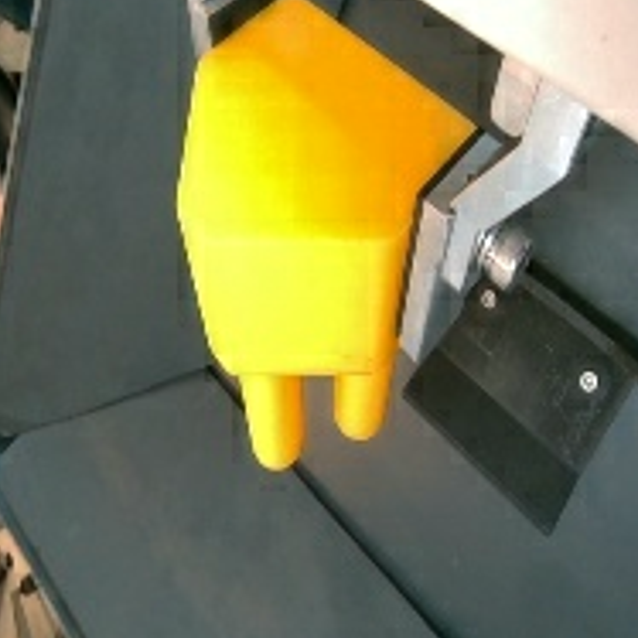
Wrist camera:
measured depth of the point at (209,189): 11.1 centimetres
measured depth of the point at (431,431): 42.0 centimetres
measured depth of the point at (46,571): 46.2 centimetres
measured depth of the point at (520,407): 37.8 centimetres
measured depth of the point at (561,458): 36.7 centimetres
measured depth of the point at (182,527): 46.9 centimetres
